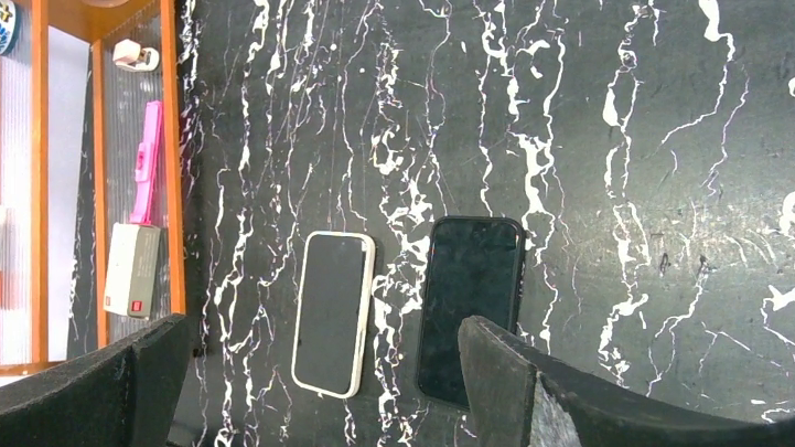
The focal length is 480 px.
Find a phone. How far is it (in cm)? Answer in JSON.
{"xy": [479, 243], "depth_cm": 37.5}
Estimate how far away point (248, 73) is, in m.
0.55
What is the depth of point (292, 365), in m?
0.47
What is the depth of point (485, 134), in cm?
38.7
